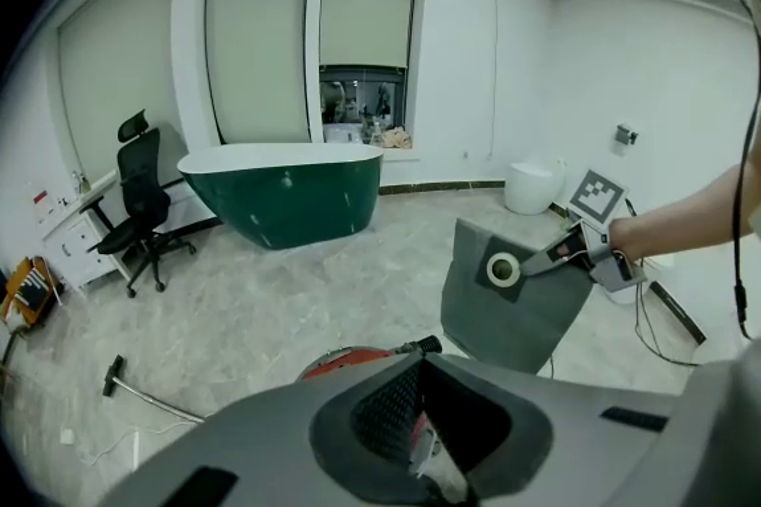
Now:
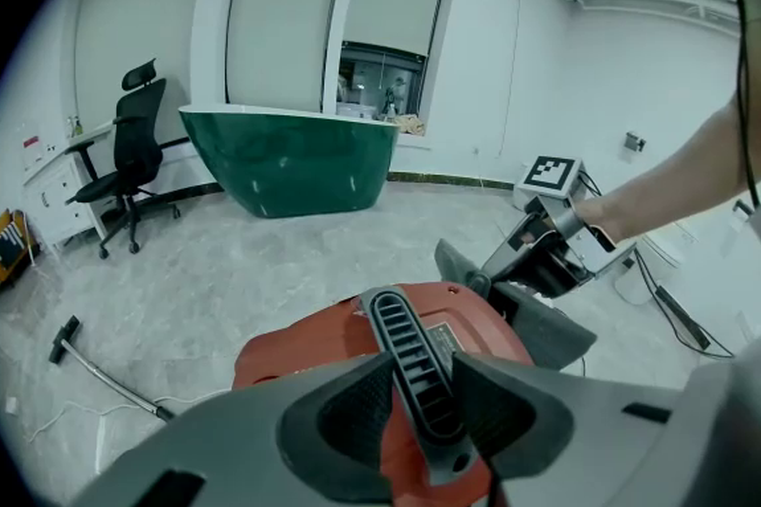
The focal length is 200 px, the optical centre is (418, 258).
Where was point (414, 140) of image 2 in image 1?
[403, 154]
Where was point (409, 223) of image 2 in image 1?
[400, 241]
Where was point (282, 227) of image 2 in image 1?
[288, 258]
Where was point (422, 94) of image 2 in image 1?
[406, 106]
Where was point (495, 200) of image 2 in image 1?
[485, 202]
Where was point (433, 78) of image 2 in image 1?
[414, 90]
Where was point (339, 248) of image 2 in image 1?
[338, 275]
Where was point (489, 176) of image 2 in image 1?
[479, 177]
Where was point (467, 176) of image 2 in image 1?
[458, 180]
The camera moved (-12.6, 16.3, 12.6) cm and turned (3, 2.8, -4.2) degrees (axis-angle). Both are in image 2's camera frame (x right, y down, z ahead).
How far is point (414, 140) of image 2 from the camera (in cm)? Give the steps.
In image 1: (403, 154)
Lens distortion: too large to triangulate
Depth ≈ 161.5 cm
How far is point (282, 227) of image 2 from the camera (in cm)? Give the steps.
In image 1: (288, 258)
Lens distortion: too large to triangulate
Depth ≈ 96.1 cm
